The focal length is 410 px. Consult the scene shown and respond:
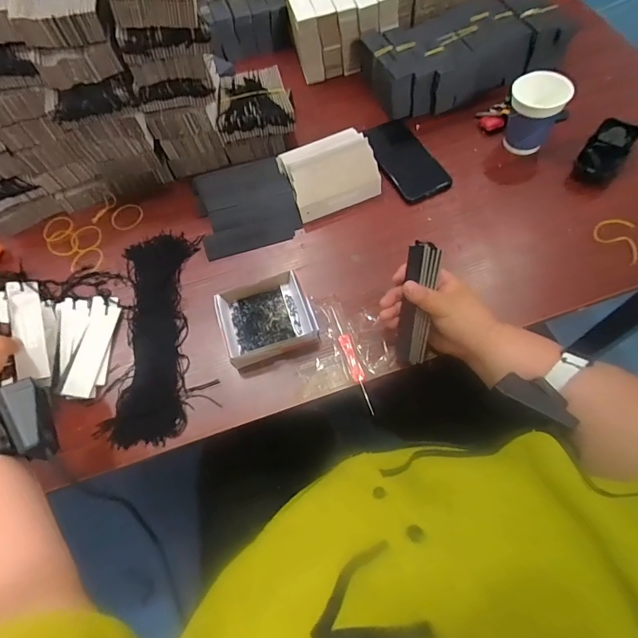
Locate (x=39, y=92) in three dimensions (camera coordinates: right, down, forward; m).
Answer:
(-0.355, -0.288, 0.517)

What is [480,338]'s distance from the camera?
0.433 m

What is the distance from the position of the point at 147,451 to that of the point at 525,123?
0.658m

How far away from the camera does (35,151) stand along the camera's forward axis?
22.71 inches

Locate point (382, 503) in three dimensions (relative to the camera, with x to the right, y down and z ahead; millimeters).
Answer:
(52, 153, 336)

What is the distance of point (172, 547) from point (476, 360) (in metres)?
0.423

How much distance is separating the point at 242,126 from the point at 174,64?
121mm

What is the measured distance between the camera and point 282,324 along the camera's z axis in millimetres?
530

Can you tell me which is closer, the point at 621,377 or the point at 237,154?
the point at 621,377

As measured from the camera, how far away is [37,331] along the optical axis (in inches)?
19.45

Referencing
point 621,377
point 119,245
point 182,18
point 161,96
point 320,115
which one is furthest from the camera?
point 320,115

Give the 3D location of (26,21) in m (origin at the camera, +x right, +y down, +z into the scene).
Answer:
(-0.327, -0.333, 0.455)

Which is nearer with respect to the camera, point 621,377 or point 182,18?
point 621,377

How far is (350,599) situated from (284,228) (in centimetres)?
47.0

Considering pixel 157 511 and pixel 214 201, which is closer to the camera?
pixel 157 511

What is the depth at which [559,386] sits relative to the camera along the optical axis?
1.274ft

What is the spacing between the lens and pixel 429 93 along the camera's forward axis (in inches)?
25.33

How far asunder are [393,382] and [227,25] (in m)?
0.702

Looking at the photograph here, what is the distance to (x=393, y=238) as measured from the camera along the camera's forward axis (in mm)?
597

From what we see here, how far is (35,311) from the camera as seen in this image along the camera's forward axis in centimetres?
50.1

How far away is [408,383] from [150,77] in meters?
0.529

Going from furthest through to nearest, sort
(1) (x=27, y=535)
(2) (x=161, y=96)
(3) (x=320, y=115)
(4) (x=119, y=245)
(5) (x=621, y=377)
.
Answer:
(3) (x=320, y=115) → (4) (x=119, y=245) → (2) (x=161, y=96) → (5) (x=621, y=377) → (1) (x=27, y=535)

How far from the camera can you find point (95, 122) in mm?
551
